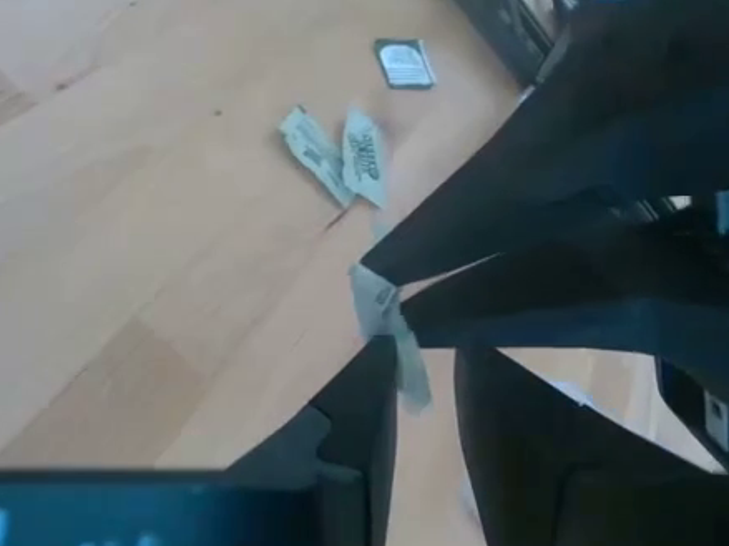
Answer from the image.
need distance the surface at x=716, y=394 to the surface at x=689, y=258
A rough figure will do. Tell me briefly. Roughly 3 cm in a straight line.
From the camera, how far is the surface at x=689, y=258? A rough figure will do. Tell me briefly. About 12 cm from the camera.
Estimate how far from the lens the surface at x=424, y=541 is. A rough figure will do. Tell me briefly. Around 29 cm.
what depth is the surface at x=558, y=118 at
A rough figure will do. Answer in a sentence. It's 11 cm away.
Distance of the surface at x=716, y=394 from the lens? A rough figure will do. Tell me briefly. About 12 cm.
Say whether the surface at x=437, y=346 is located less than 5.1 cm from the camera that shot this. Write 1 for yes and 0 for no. 0
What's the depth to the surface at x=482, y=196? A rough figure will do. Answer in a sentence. Its depth is about 12 cm.
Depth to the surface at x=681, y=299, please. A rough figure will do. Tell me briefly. Estimated at 11 cm.
